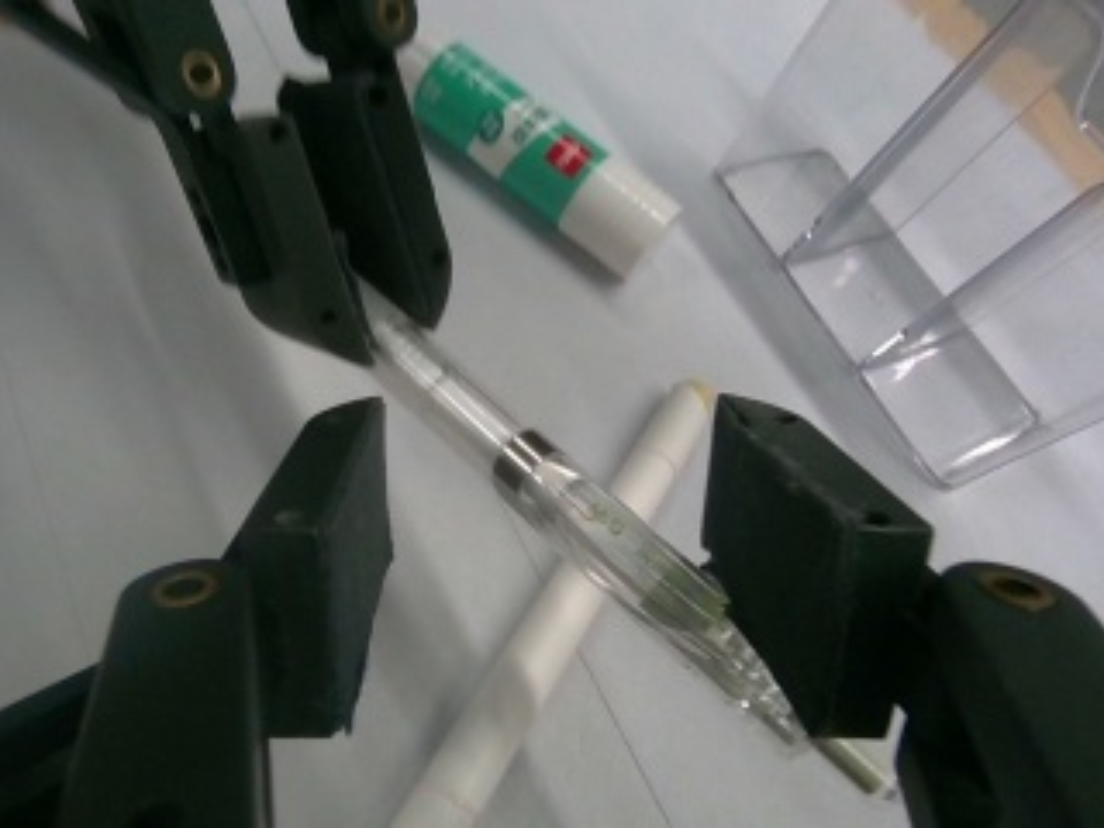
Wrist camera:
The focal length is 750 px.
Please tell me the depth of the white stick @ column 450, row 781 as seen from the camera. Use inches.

5.4 in.

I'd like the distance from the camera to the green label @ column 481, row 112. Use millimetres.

210 mm.

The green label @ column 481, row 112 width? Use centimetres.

2.3 cm.

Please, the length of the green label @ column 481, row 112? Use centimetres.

5.4 cm.

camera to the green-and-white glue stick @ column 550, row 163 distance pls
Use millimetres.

206 mm.

